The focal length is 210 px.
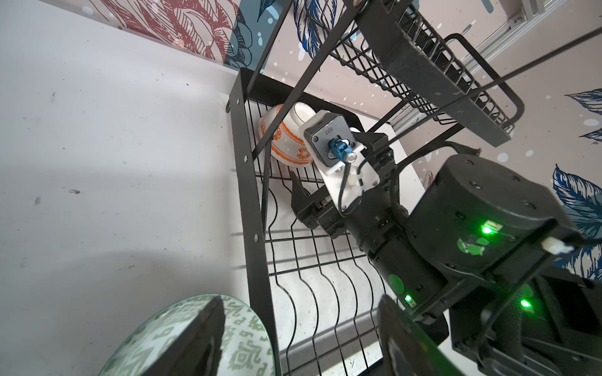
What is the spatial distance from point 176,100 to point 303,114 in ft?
0.627

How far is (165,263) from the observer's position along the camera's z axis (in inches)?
8.58

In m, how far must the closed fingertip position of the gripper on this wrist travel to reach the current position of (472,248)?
0.116

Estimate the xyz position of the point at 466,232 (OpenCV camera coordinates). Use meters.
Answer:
(0.103, 0.029, 0.131)

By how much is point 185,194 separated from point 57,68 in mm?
201

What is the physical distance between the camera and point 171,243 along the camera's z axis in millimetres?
229

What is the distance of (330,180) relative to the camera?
0.642 feet

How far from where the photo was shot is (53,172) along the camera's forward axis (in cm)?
20.3

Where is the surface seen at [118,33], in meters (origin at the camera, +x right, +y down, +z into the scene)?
(-0.272, -0.210, 0.315)

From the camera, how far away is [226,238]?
0.263 meters

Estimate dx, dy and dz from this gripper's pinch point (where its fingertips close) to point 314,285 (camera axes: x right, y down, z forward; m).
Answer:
(0.021, 0.081, 0.198)

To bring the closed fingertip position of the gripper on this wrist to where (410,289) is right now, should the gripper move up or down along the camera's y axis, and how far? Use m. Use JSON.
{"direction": "down", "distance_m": 0.030}

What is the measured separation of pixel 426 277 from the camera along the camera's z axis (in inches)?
6.53

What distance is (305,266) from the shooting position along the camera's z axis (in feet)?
0.978

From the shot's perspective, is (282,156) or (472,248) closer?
(472,248)

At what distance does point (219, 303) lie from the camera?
0.290ft

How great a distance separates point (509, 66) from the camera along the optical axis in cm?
57.7

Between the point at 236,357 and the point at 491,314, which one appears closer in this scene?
the point at 491,314

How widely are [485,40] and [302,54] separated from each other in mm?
539

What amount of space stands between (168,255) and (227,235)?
0.064 meters

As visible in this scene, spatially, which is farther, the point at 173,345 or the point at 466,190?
the point at 466,190

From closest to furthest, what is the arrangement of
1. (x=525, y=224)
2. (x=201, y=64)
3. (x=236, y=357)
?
(x=525, y=224) → (x=236, y=357) → (x=201, y=64)

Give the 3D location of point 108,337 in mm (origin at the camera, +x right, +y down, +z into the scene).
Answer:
(-158, 119, 174)

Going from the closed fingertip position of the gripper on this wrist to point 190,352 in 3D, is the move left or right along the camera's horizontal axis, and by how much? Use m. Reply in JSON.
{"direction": "left", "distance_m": 0.034}

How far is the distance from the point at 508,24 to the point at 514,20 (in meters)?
0.013

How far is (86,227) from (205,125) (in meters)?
0.185

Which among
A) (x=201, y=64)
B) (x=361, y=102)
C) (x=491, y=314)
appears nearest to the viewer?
(x=491, y=314)
